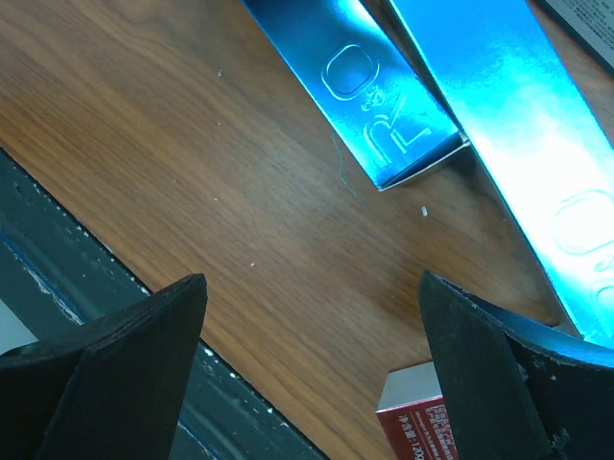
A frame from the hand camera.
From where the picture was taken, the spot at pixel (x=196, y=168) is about 25 cm away.
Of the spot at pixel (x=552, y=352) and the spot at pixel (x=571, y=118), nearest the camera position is the spot at pixel (x=552, y=352).
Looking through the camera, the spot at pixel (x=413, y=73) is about 15 cm away.
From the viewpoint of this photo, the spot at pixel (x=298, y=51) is 16 cm away.
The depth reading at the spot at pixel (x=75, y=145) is 28 cm.
